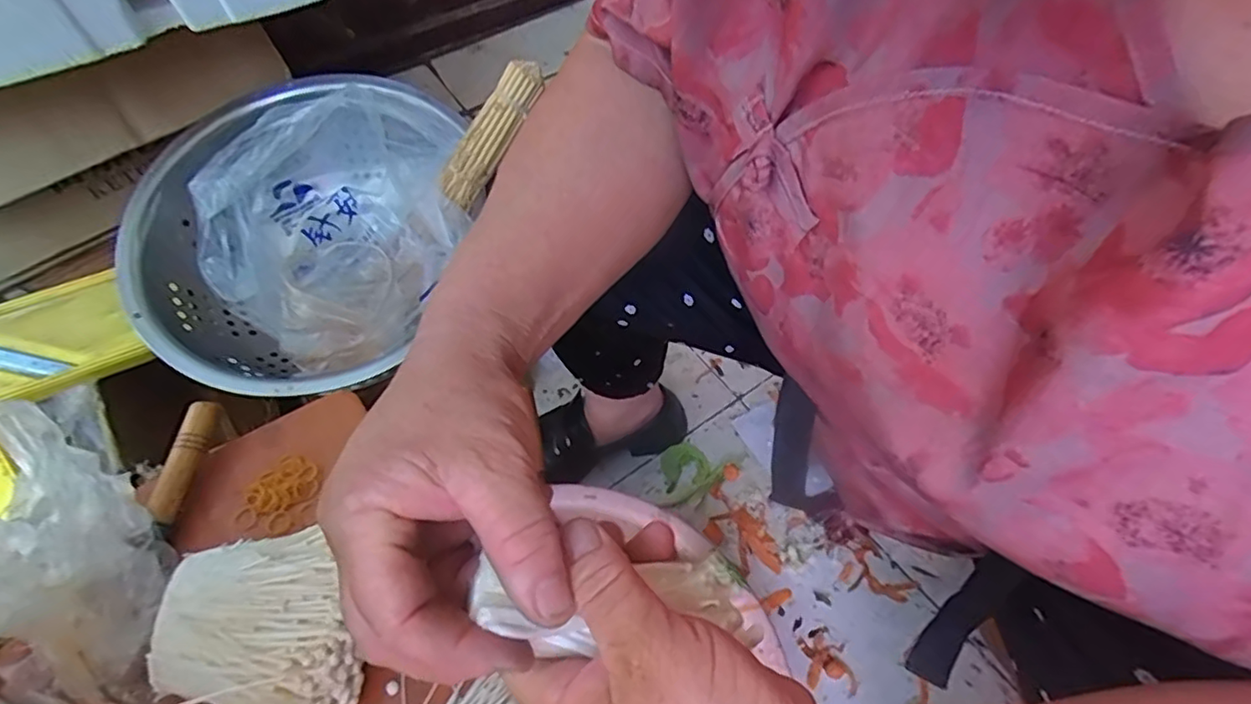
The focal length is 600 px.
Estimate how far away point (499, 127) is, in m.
0.561
